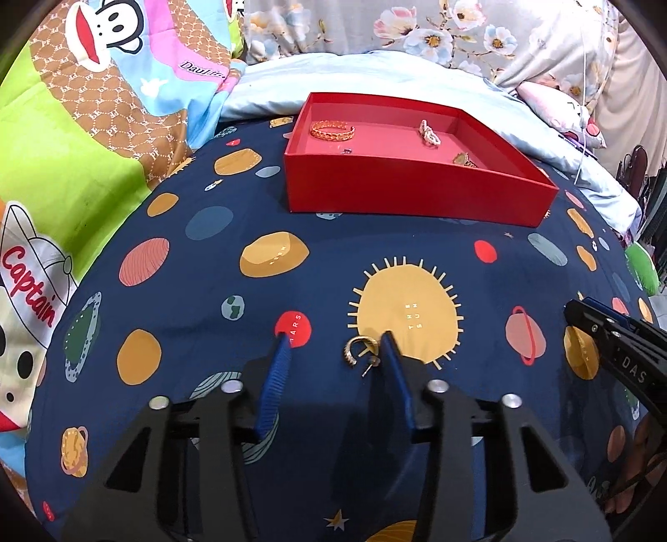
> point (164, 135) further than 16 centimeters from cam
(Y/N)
Y
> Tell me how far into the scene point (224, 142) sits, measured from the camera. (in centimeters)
29.8 centimeters
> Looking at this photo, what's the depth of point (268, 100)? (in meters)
0.329 meters
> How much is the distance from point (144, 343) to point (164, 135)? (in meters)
0.285 meters
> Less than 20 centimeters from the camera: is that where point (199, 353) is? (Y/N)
Y
